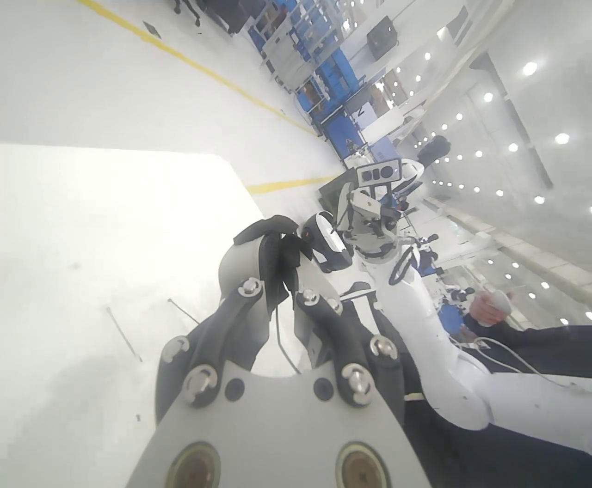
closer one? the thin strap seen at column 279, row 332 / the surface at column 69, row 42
The thin strap seen at column 279, row 332.
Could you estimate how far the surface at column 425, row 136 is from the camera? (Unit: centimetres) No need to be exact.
617 cm.
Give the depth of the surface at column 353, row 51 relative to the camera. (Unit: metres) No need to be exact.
4.66 m.
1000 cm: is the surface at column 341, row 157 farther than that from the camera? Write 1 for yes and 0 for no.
0
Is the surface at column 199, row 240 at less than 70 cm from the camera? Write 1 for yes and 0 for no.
1
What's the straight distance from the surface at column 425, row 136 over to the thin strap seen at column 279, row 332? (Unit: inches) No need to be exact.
309 in.
